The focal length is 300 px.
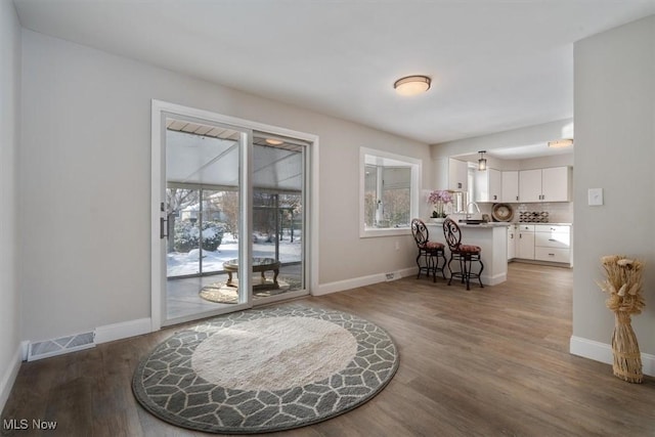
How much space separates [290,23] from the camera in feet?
7.27

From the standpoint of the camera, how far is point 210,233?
3.28 meters

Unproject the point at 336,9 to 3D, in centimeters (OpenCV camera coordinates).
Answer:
(6, -144, 206)

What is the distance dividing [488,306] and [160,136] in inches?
161

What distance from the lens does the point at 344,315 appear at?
10.7 feet

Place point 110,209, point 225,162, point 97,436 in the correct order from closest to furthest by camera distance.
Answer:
1. point 97,436
2. point 110,209
3. point 225,162

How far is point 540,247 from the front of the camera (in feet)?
21.8

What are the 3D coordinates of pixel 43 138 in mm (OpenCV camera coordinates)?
(-2229, -627, 2348)

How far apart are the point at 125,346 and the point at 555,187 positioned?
819cm

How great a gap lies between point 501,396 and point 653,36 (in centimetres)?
268

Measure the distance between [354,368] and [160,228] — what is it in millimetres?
2172

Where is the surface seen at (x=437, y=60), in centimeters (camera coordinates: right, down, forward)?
(102, -146, 276)

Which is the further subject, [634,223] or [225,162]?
[225,162]

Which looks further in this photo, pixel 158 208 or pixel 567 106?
pixel 567 106

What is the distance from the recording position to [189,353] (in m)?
2.35

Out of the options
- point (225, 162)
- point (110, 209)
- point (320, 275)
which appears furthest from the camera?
point (320, 275)

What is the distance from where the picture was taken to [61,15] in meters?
2.14

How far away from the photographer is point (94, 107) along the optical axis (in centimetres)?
255

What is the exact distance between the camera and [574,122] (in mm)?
2436

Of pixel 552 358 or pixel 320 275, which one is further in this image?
pixel 320 275

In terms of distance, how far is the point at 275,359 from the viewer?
2.24 meters

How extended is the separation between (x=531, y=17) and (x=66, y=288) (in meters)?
4.13

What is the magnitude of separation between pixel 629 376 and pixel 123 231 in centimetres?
401
